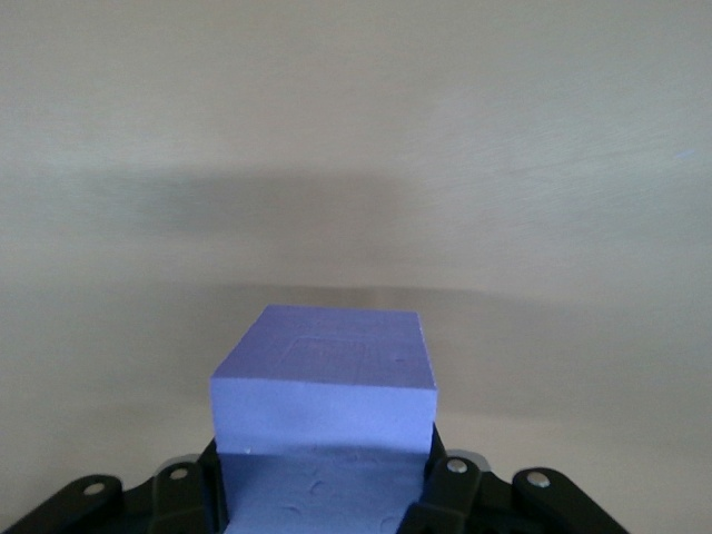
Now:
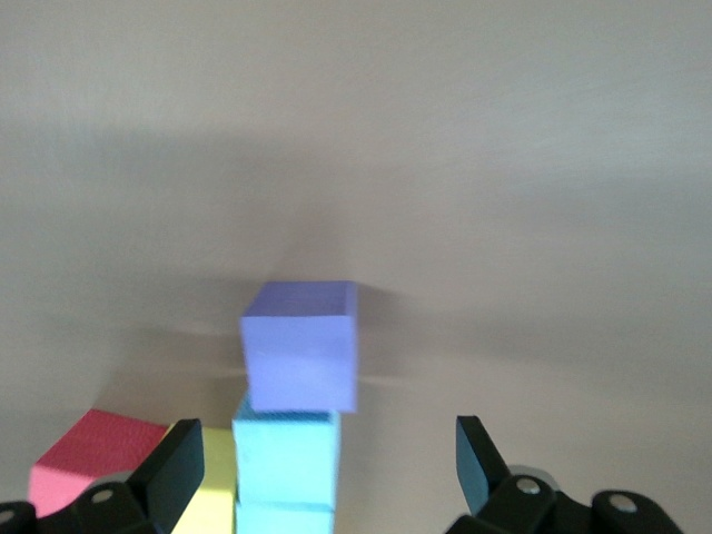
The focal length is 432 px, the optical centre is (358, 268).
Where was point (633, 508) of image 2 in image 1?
on the gripper
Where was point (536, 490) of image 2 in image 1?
on the gripper
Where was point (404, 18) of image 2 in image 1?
[86, 173]
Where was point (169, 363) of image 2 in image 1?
out of view
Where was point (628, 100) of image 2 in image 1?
[349, 238]
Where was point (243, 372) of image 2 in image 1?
out of view
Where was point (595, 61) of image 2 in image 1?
[302, 200]
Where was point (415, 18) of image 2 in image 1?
[97, 172]
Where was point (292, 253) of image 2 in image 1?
[20, 421]
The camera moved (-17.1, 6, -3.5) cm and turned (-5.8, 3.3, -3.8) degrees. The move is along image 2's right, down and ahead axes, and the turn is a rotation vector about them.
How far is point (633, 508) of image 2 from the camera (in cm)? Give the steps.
Match in image 1: it moves with the camera, so can't triangulate
Estimated depth ≈ 9.3 cm
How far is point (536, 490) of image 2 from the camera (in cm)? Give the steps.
Match in image 1: it moves with the camera, so can't triangulate
Estimated depth ≈ 10.2 cm
